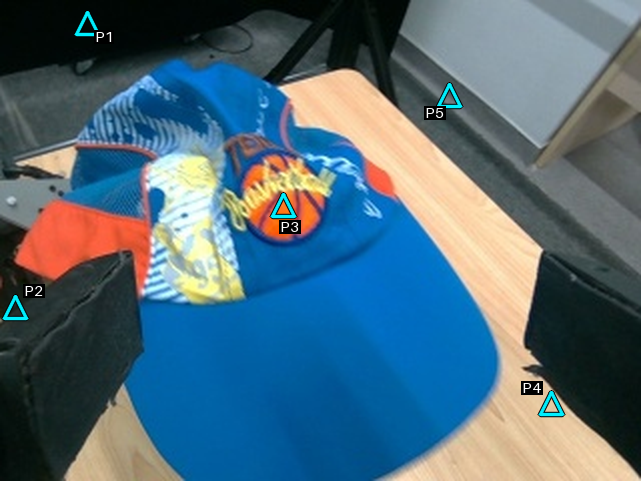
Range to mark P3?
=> It's 15.4 cm away.
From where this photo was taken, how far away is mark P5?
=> Approximately 170.4 cm.
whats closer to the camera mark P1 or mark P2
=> The closer one is mark P2.
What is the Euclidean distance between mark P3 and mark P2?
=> My estimate is 28.3 cm.
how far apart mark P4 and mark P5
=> 150.2 cm or so.
